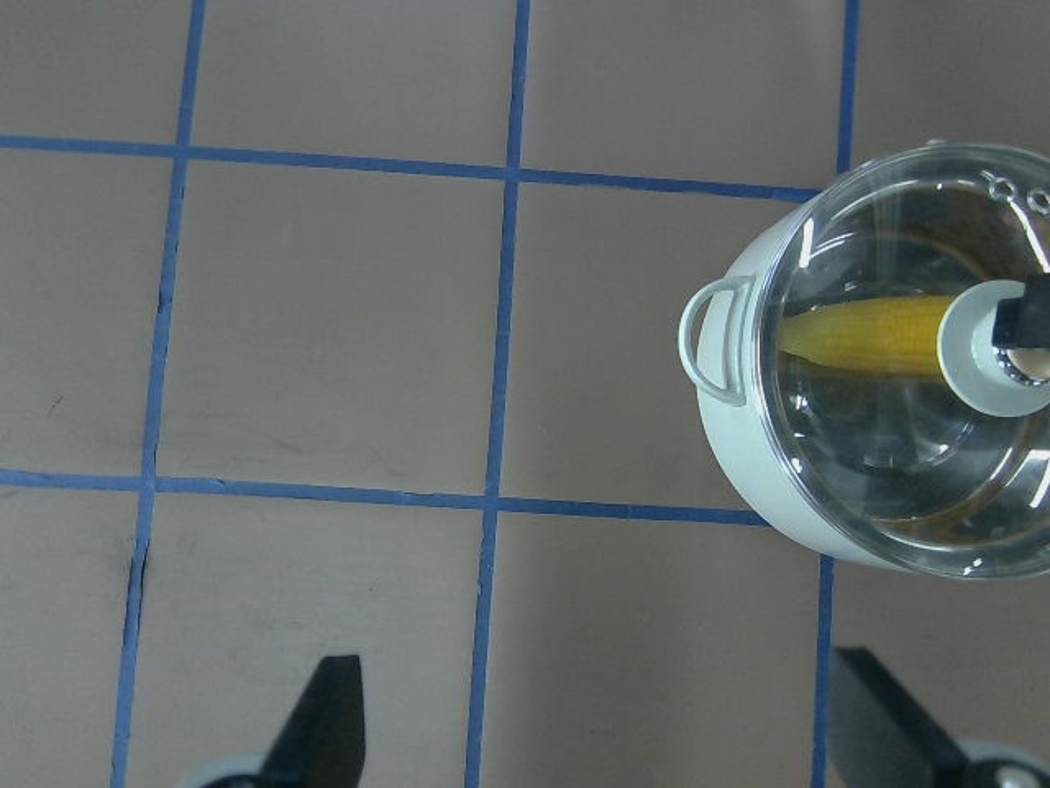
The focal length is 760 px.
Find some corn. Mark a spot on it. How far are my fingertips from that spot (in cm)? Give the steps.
Where the fingertips would meet: at (588, 669), depth: about 16.0 cm
Corn: at (876, 335), depth: about 46.2 cm
Forward = object depth - fingertip depth = 46.2 - 16.0 = 30.2 cm
Right of the fingertips: about 19.8 cm
Down from the fingertips: about -9.3 cm
Straight-line distance = sqrt(forward^2 + right^2 + down^2) = sqrt(30.2^2 + 19.8^2 + (-9.3)^2) = 37.3 cm
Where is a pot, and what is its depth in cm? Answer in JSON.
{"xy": [865, 365], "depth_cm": 47.4}
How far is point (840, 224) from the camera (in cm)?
44.1
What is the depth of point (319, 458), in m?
0.54
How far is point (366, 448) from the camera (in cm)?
53.6
